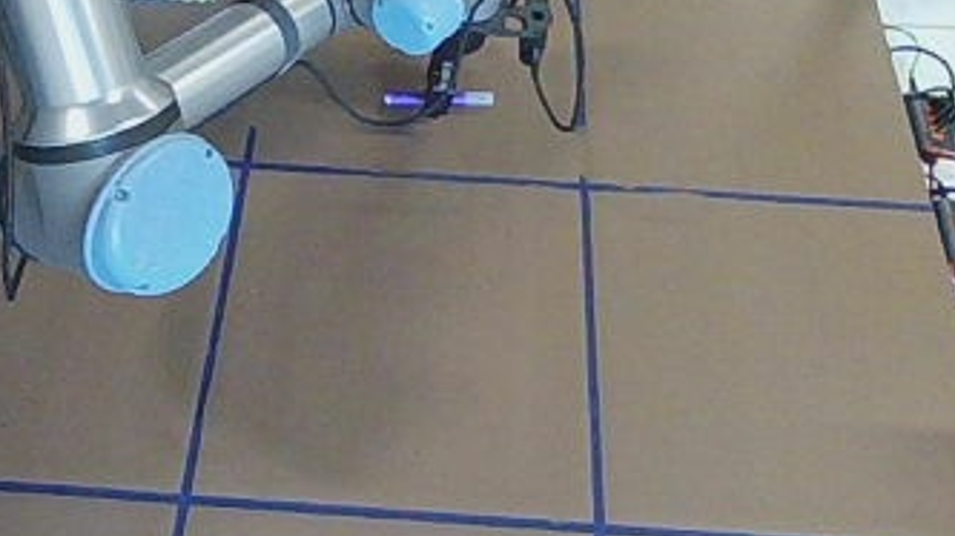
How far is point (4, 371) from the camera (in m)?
1.103
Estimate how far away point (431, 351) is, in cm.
111.6
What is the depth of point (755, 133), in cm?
128.8
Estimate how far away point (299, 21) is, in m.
1.008
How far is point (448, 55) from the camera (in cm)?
117.5
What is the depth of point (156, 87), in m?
0.729
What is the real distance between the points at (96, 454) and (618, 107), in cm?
72.9
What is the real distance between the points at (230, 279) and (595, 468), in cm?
43.3
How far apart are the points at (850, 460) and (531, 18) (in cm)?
55.6
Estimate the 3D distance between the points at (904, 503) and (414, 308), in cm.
51.7
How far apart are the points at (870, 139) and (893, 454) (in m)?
0.408
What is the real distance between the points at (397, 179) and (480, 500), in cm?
39.3
